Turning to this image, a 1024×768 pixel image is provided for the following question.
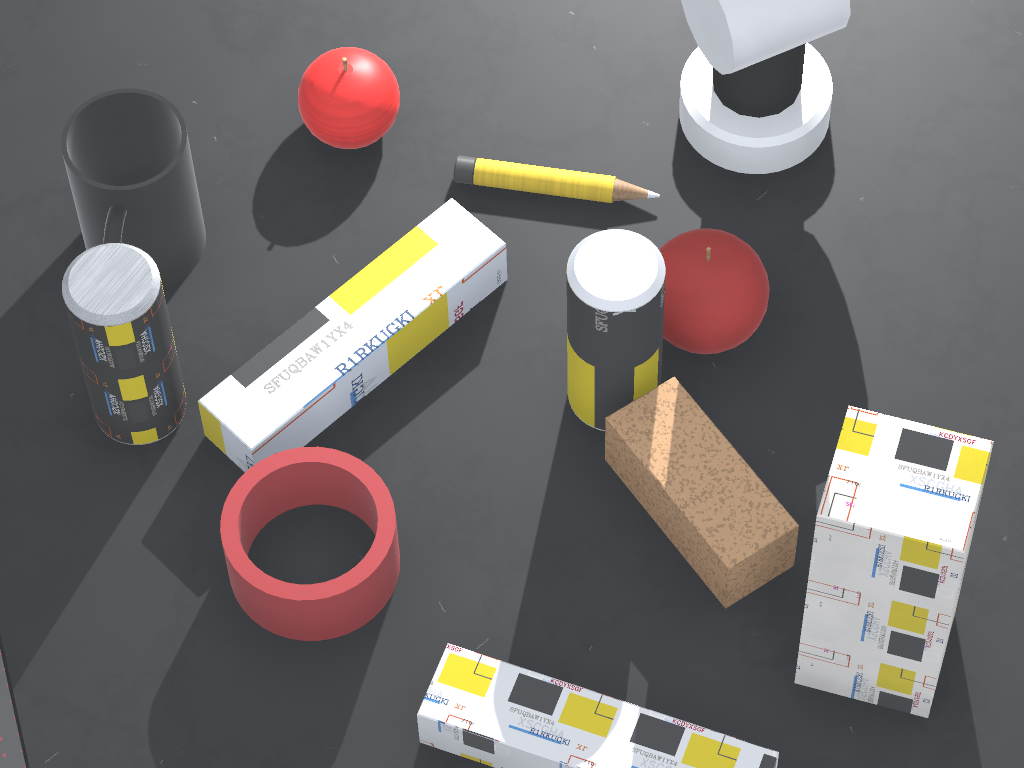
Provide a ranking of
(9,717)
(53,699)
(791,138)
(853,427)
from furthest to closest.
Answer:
1. (9,717)
2. (791,138)
3. (53,699)
4. (853,427)

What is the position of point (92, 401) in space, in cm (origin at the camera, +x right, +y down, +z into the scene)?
(-23.6, 1.0, 171.8)

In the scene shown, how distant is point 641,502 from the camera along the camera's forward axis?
170.9 centimetres

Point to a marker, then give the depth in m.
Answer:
[546, 180], 1.811 m

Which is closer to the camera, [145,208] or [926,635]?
[926,635]

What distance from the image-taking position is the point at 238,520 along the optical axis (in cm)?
165.7

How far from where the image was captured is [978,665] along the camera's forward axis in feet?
5.431

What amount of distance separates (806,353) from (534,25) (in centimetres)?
28.8

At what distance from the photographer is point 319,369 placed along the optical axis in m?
1.717

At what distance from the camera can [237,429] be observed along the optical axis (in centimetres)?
169.7

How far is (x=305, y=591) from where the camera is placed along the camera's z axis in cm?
163.3

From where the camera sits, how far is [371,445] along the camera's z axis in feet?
5.694

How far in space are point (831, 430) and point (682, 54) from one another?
280 millimetres

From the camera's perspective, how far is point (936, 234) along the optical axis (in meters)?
1.803

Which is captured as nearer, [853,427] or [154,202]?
[853,427]

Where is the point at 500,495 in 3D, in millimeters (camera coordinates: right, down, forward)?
(-6, 63, 1717)

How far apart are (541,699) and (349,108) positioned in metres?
0.396

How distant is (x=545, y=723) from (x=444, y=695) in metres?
0.056
